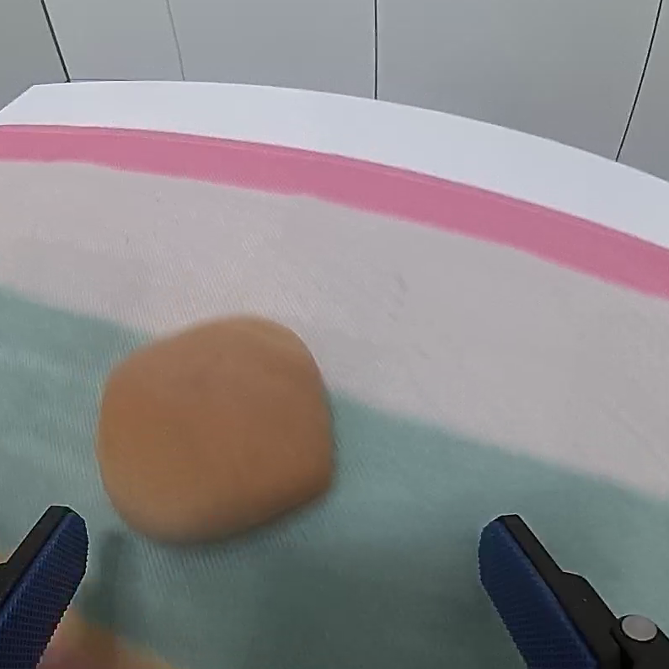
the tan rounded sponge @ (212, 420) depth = 126 mm
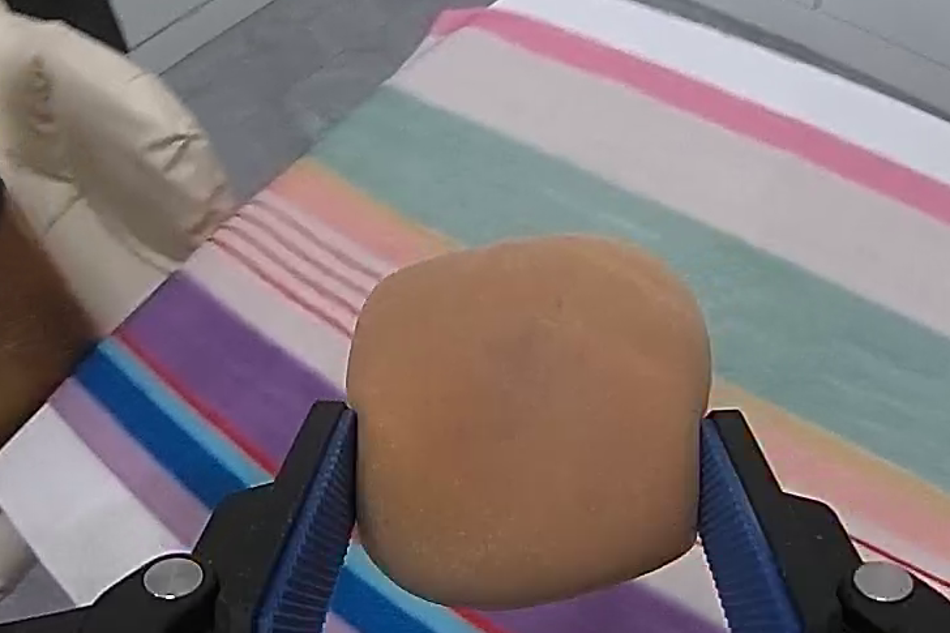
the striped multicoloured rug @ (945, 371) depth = 370 mm
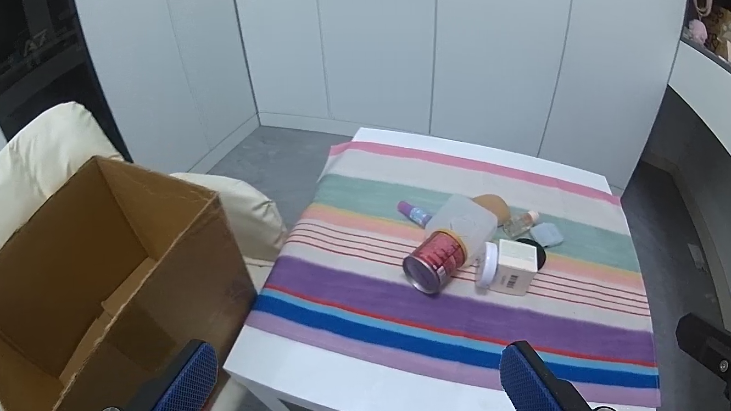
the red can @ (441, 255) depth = 382 mm
